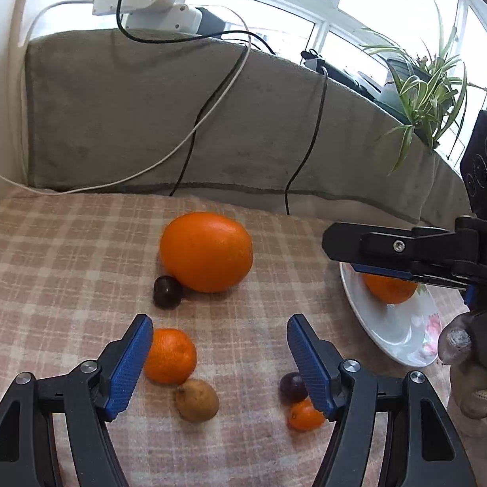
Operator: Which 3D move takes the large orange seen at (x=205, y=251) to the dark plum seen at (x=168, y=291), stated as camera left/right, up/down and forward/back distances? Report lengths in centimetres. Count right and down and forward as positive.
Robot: -2.9, 3.1, 0.8
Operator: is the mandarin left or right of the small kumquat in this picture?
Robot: left
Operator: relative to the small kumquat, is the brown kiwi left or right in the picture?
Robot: left
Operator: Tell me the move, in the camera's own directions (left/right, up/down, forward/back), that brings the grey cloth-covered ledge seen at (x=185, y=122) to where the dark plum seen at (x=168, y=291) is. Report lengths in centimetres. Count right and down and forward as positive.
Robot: -0.1, 17.7, -6.0
